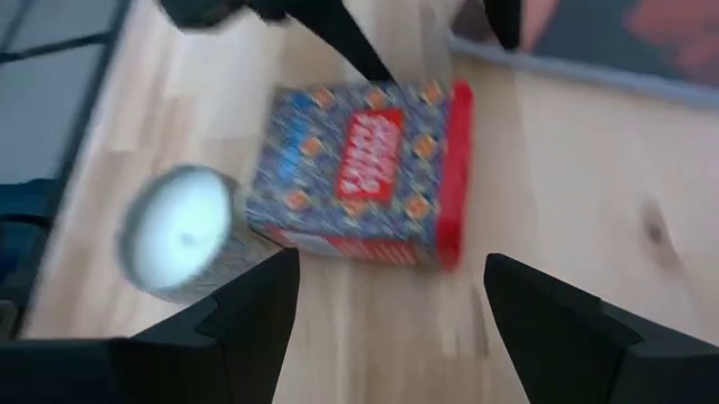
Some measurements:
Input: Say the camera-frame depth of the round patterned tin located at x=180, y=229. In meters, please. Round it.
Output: ~0.16 meters
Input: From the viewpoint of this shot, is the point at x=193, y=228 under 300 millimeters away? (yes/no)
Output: yes
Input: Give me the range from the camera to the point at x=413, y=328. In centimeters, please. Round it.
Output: ~15 centimeters
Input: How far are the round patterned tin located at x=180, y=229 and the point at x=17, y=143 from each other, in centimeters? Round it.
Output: ~200 centimeters
